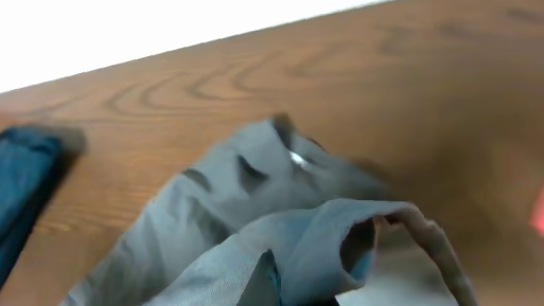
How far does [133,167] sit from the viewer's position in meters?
0.600

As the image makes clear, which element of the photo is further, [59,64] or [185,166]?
[59,64]

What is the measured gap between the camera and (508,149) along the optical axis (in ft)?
1.233

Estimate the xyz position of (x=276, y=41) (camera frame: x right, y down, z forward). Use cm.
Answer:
(0.8, -18.4, 56.9)

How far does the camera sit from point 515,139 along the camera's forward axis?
37.7 cm

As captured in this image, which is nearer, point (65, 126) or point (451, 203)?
point (451, 203)

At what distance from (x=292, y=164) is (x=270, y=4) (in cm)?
25.0

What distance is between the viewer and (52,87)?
796mm

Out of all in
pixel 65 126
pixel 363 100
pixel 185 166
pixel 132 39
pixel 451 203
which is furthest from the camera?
pixel 65 126

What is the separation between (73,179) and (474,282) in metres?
0.660

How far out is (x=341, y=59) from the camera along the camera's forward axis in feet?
1.658

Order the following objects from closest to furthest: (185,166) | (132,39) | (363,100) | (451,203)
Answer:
1. (451,203)
2. (363,100)
3. (185,166)
4. (132,39)

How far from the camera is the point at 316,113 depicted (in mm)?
492

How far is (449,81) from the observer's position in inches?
16.95

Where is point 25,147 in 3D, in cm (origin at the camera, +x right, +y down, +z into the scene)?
(-44.3, -1.0, 63.2)

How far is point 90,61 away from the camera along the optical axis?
736mm

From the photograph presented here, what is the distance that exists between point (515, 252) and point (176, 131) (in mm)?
500

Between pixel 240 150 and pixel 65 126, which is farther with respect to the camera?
pixel 65 126

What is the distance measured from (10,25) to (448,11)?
75.6cm

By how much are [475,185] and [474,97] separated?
0.366 feet

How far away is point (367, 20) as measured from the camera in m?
0.511

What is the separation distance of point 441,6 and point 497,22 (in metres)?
0.076

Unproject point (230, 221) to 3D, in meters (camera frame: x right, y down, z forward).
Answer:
(-0.056, 0.095, 0.475)
